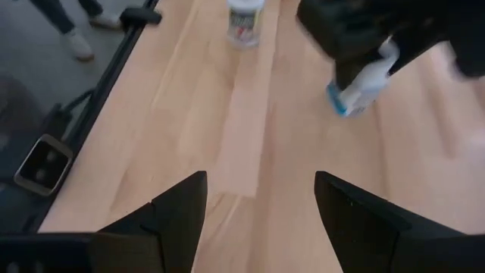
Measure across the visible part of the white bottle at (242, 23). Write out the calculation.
Physical size ≈ 4.1 cm
Endpoints: (229, 23), (260, 23)
Size in pixels = 260 − 229 = 31 px
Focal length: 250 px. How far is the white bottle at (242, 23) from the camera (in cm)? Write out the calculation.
Distance = focal length × physical size / size in pixels = 250 × 4.1 / 31 = 33.1 cm
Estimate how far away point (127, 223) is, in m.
0.061
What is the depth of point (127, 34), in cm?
35.4
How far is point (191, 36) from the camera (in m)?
0.358
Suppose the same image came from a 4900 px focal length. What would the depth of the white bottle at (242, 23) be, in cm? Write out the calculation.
Distance = focal length × physical size / size in pixels = 4900 × 4.1 / 31 = 648.1 cm
